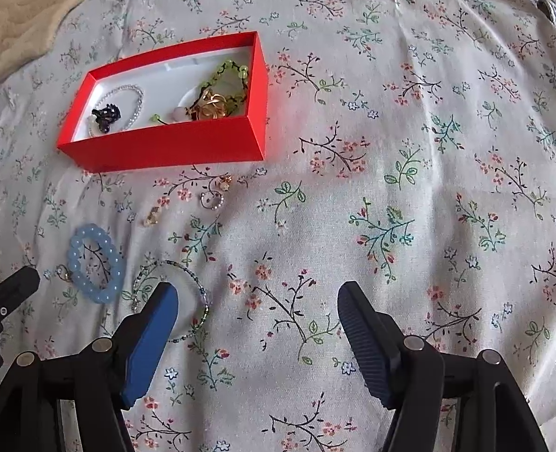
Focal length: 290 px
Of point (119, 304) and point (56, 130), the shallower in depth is point (119, 304).
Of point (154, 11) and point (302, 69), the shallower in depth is point (302, 69).
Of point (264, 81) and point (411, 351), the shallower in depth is point (411, 351).
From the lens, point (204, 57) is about 21 cm away.
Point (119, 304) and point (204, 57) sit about 22 cm from each other.
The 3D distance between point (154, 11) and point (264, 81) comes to 23 cm.
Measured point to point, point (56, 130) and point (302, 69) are 30 cm apart.
